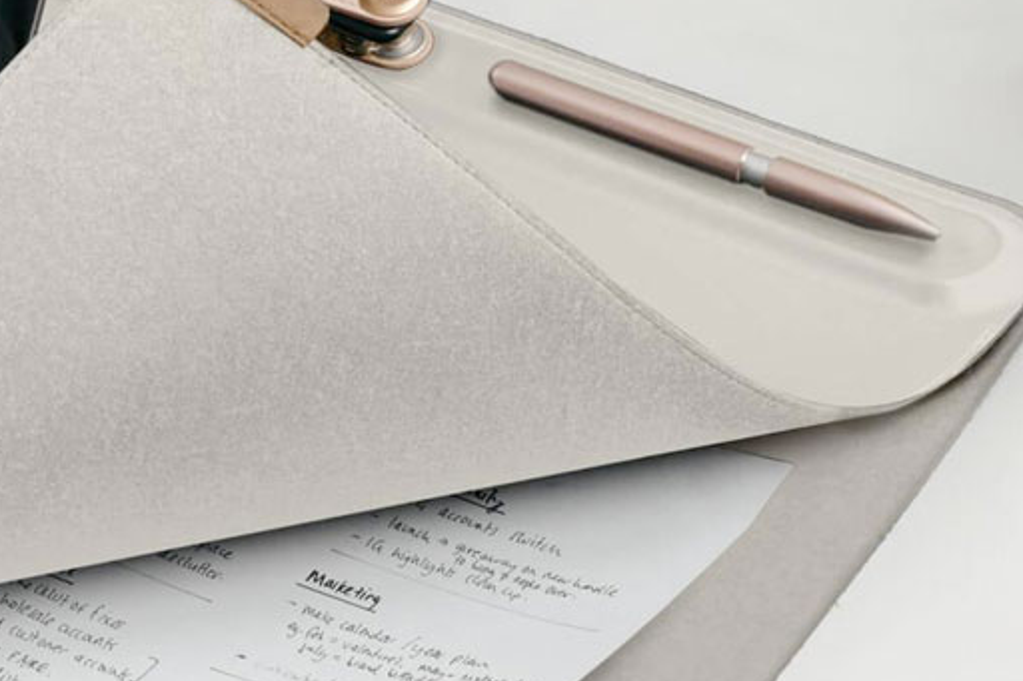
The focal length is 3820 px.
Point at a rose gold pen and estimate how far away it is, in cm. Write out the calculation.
Position in the image: (708, 148)
Edge pixels: (492, 72), (938, 236)
Size in pixels = √((938 - 492)² + (236 - 72)²) = 475 px
True size ≈ 13.9 cm
Distance from the camera = focal length × true size / size in pixels = 3820 × 13.9 / 475 = 111.8 cm
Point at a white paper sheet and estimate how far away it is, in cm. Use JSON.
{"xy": [228, 650], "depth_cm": 102.4}
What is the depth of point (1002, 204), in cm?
111.8
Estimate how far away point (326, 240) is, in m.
1.02
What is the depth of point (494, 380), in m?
1.02
